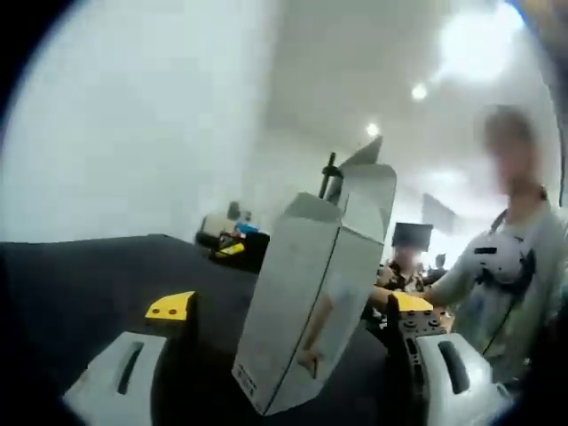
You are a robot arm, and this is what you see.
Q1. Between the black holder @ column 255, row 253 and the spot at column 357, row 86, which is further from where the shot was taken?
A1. The spot at column 357, row 86

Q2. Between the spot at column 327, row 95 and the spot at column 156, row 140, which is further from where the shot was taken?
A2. The spot at column 327, row 95

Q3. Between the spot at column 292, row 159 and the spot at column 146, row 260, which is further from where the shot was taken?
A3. The spot at column 292, row 159

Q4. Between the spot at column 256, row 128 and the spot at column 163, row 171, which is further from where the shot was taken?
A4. The spot at column 256, row 128

